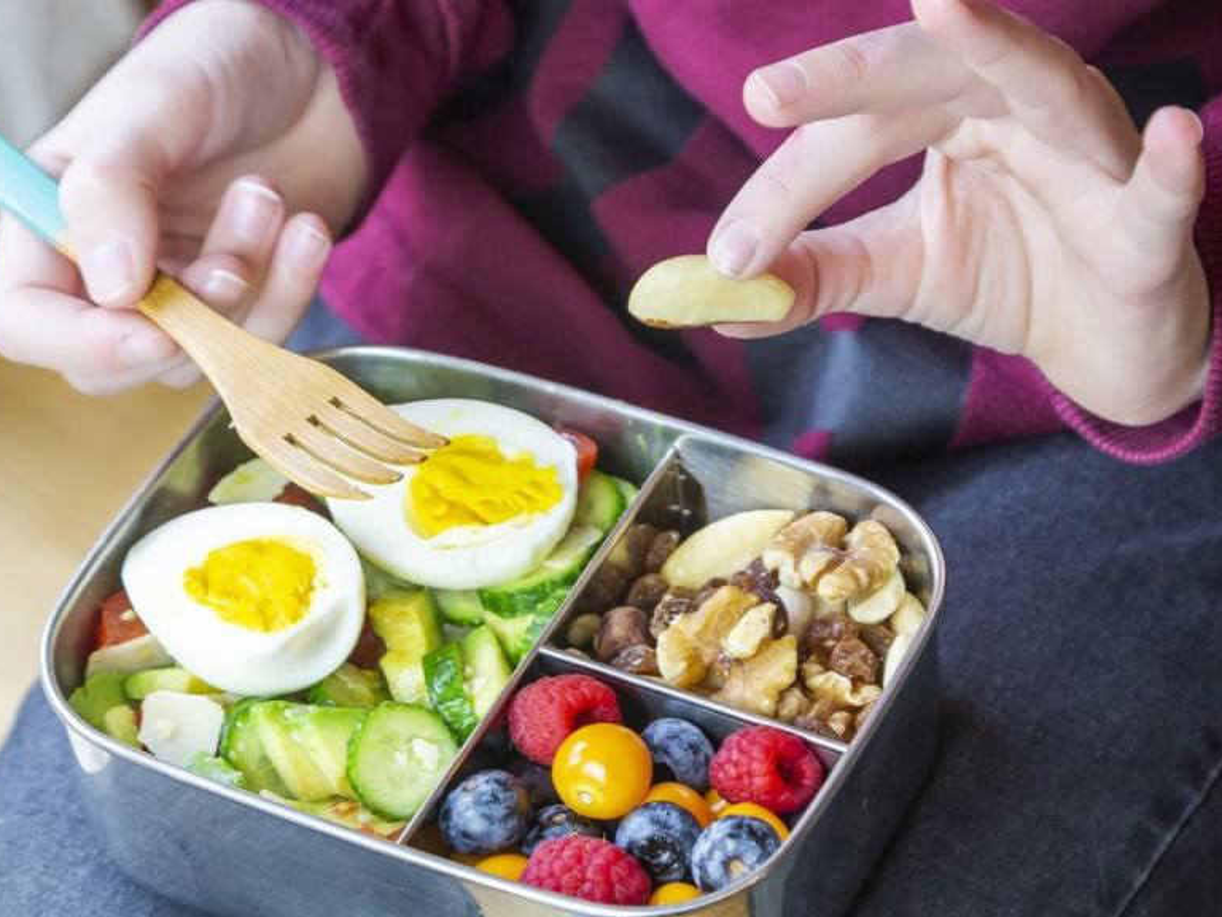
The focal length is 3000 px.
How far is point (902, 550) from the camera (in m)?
0.627
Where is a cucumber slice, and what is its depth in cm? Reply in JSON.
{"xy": [544, 575], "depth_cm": 65.5}
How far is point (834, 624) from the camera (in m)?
0.625
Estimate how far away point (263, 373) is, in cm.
64.3
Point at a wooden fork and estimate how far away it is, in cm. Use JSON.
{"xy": [226, 357], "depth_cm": 64.6}
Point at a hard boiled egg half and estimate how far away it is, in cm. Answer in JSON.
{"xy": [470, 499], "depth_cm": 65.5}
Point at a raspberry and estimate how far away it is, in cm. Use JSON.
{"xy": [587, 870], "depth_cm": 57.3}
